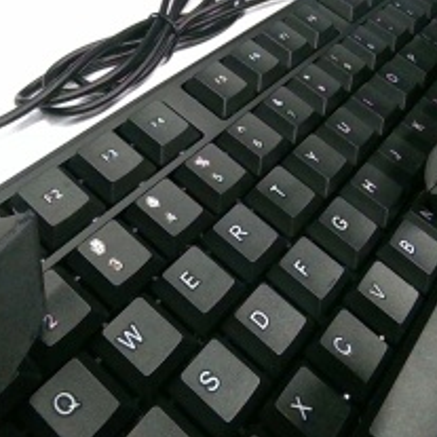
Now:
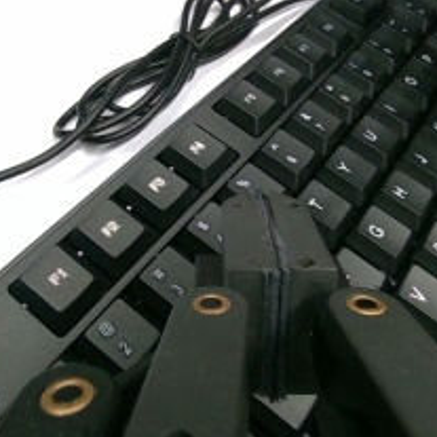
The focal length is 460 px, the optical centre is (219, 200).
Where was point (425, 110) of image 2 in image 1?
[404, 108]
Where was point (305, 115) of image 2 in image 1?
[276, 100]
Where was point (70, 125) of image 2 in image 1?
[33, 95]
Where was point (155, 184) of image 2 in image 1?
[107, 156]
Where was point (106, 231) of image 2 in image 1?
[48, 198]
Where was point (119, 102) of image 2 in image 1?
[87, 77]
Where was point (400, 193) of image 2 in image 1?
[369, 186]
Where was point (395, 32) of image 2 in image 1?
[382, 29]
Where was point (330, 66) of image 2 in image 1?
[310, 56]
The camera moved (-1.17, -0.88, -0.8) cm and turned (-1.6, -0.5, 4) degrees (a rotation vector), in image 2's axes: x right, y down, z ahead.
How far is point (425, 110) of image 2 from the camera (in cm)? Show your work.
Match in image 1: (404, 108)
Lens distortion: small
Without the rotation = (404, 108) rotated by (1.6, 0.5, -4) degrees = (402, 81)
Shift in y = 81 - 110 = -29 px
Pixels from centre = 81 - 200 = -119 px
Depth = (focal length * move down - pixels from centre * move ahead) / shift = (460 * (-0.88) - (-119) * (-0.8)) / (-29) = (-404.8 - 95.2) / (-29) = -500 / (-29) = 17.2 cm
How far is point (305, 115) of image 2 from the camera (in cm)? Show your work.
Match in image 1: (276, 100)
Lens distortion: small
Without the rotation = (276, 100) rotated by (1.6, 0.5, -4) degrees = (273, 82)
Shift in y = 82 - 115 = -33 px
Pixels from centre = 82 - 200 = -118 px
Depth = (focal length * move down - pixels from centre * move ahead) / shift = (460 * (-0.88) - (-118) * (-0.8)) / (-33) = (-404.8 - 94.4) / (-33) = -499.2 / (-33) = 15.1 cm
